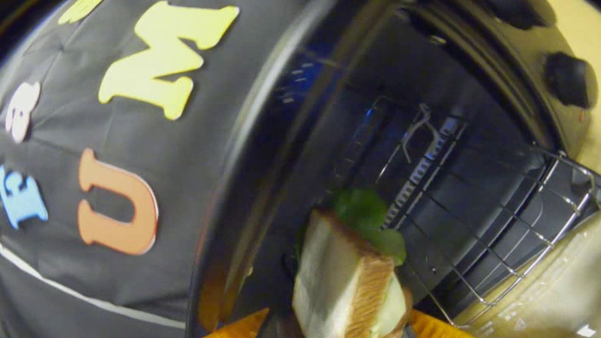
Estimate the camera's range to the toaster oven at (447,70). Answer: roughly 0.096 meters
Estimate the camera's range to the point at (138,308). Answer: roughly 0.661 meters
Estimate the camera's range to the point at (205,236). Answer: roughly 0.083 meters
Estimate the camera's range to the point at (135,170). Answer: roughly 0.581 meters
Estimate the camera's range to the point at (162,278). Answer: roughly 0.649 meters
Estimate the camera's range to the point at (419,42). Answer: roughly 0.083 meters
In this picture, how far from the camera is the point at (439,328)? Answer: roughly 0.082 meters
